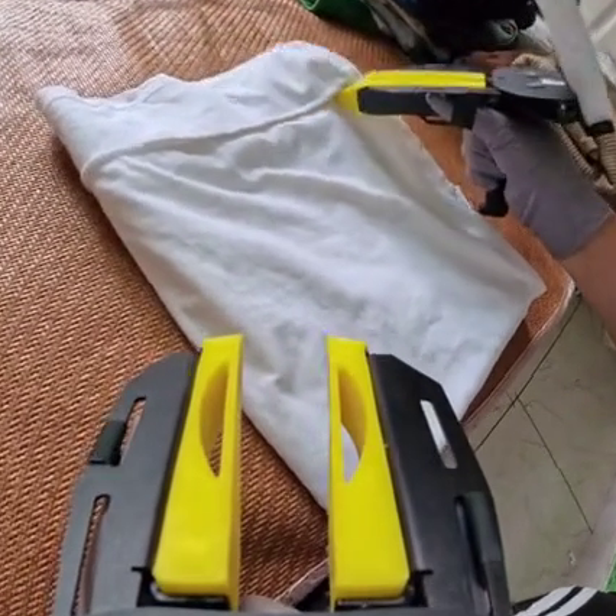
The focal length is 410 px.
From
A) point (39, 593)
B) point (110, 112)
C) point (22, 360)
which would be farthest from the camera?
point (110, 112)

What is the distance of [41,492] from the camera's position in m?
0.31

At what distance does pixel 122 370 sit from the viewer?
15.62 inches

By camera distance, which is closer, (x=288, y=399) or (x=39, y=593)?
(x=39, y=593)

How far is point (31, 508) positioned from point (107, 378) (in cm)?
15.3

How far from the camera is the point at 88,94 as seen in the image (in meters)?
0.55

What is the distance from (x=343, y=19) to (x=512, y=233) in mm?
758

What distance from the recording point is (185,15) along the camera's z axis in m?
0.76

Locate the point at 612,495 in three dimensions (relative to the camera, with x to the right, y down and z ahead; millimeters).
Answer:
(2077, 1205, 2124)

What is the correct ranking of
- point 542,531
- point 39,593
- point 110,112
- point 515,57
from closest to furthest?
point 39,593 < point 110,112 < point 515,57 < point 542,531

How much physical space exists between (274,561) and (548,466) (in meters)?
2.25

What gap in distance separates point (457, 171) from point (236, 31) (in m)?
0.59

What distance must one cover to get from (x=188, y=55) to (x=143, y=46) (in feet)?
0.29

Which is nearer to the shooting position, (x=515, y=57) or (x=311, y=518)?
(x=311, y=518)

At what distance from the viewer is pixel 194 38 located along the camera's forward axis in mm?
726

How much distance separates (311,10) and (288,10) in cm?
7.6

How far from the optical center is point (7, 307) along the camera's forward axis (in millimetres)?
368

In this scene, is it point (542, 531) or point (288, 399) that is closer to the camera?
point (288, 399)

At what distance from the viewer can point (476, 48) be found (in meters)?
1.01

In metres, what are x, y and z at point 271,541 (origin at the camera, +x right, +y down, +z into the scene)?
(-0.038, 0.247, 0.389)

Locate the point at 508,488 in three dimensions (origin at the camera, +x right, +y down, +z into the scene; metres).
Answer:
(1.020, 0.883, 1.790)

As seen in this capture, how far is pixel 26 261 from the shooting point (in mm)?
403

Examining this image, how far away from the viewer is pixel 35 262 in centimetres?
40.7
